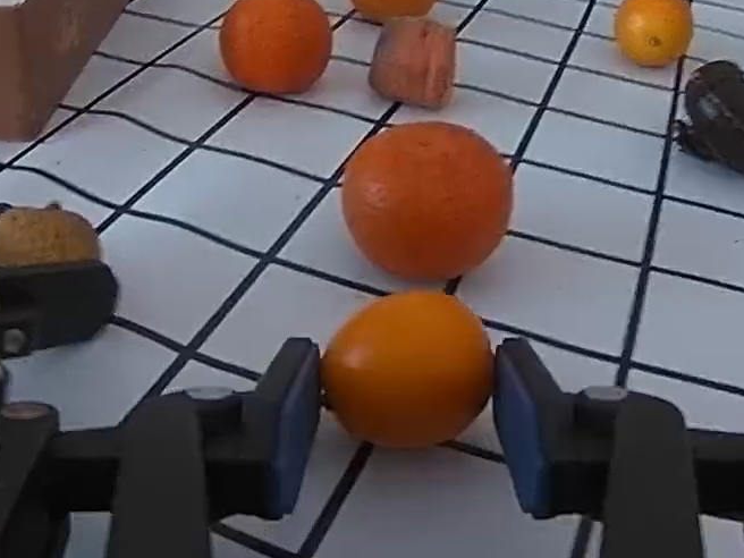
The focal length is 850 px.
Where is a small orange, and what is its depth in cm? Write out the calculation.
Pixel: (408, 370)
Edge pixels: (390, 294), (426, 447)
Size in pixels = √((426 - 390)² + (447 - 294)²) = 157 px
Physical size ≈ 2.7 cm
Distance from the camera = focal length · physical size / size in pixels = 850 · 2.7 / 157 = 14.6 cm
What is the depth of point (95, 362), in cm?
18.1
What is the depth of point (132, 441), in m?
0.082
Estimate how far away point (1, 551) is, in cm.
6.1
